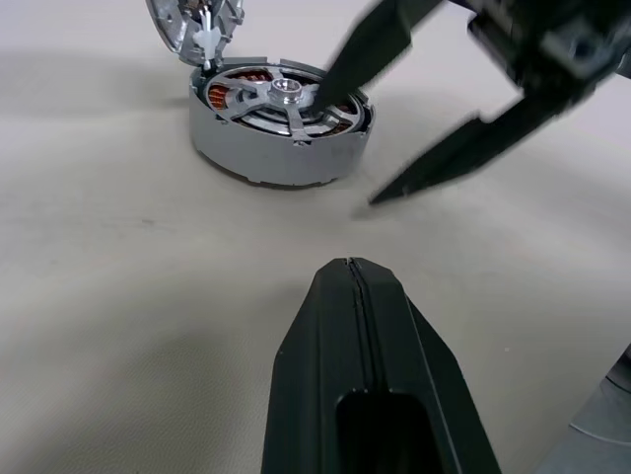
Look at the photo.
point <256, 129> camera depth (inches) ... 7
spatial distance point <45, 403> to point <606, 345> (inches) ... 8
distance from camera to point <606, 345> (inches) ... 6
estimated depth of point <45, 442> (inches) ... 4
